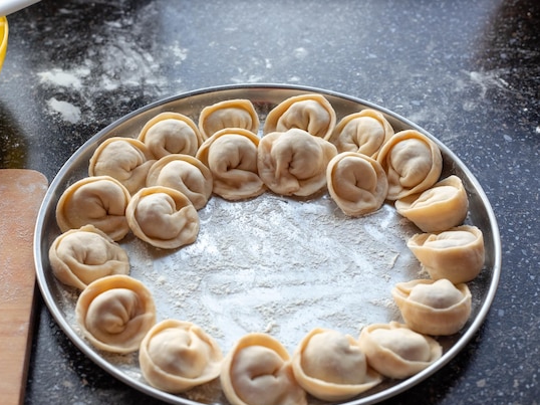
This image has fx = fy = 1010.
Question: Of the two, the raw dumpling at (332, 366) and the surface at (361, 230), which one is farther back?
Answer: the surface at (361, 230)

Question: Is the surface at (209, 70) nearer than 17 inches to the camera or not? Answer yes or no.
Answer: no

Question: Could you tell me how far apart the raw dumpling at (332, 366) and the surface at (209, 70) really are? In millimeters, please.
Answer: 355 millimeters

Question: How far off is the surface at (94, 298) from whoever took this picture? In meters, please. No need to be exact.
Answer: 0.64 meters

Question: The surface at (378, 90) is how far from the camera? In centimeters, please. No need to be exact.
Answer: 85 centimeters

